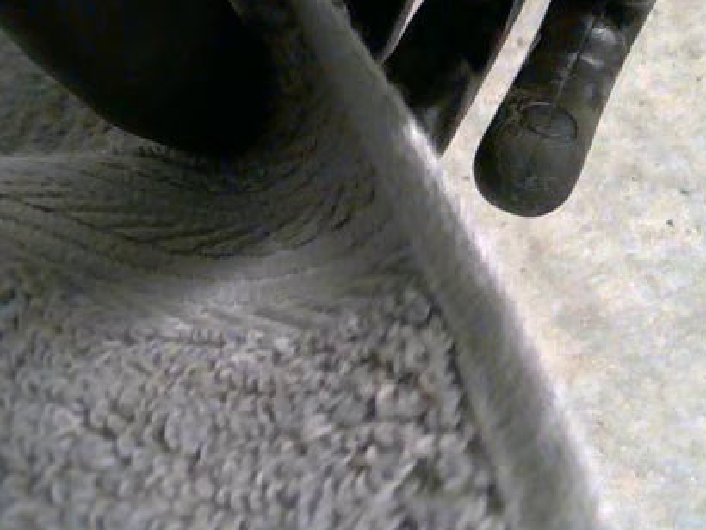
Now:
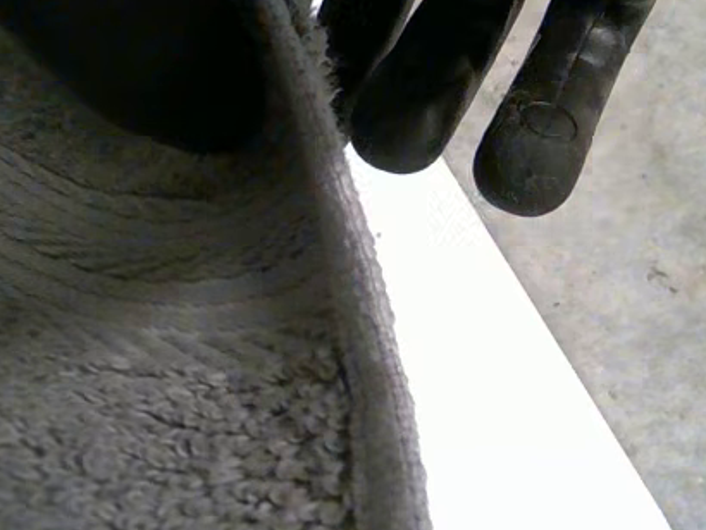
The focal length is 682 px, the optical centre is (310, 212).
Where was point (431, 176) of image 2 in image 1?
hidden
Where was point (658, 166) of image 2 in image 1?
[535, 260]
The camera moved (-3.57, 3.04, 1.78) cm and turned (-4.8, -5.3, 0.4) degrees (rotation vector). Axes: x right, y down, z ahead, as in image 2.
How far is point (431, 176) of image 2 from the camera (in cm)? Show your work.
Match in image 1: hidden, so can't triangulate
Depth by eye ≈ 58.4 cm
